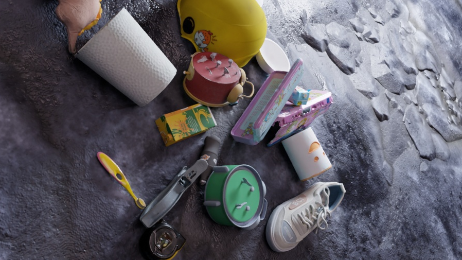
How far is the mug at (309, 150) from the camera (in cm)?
113.1
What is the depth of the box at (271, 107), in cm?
106.5
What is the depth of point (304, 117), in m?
1.135
